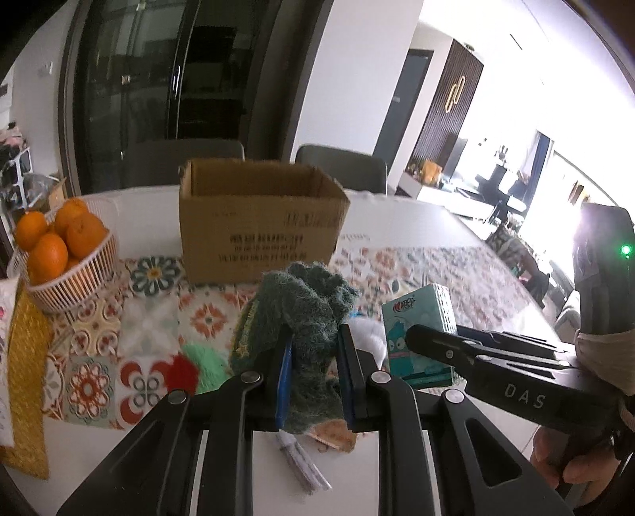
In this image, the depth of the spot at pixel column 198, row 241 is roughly 291 millimeters.
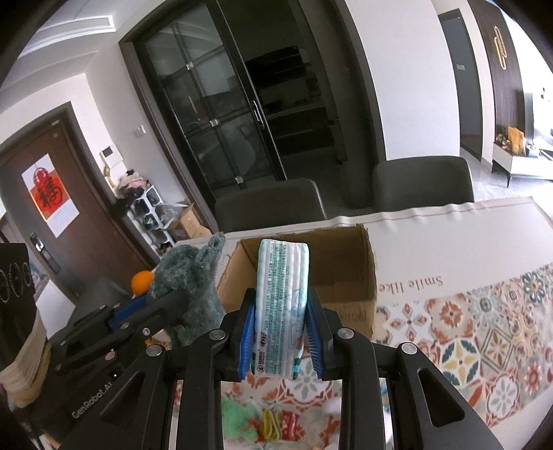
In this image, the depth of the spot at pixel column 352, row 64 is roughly 946 millimeters.
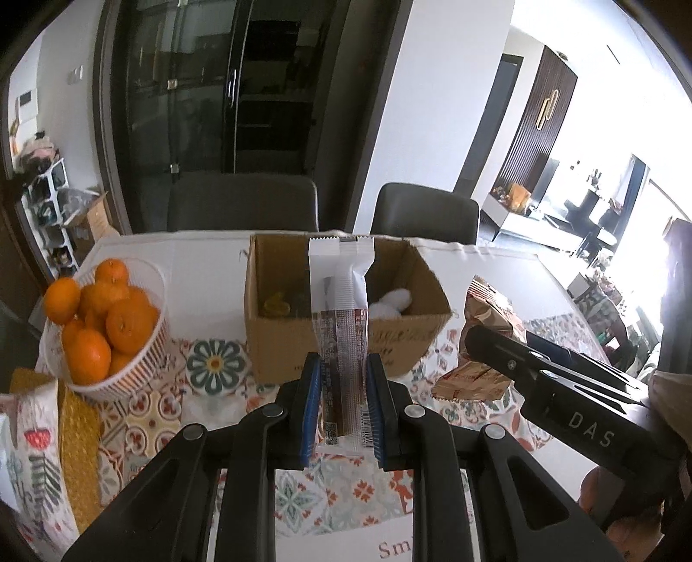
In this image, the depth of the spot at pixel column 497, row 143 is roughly 2170 millimeters.
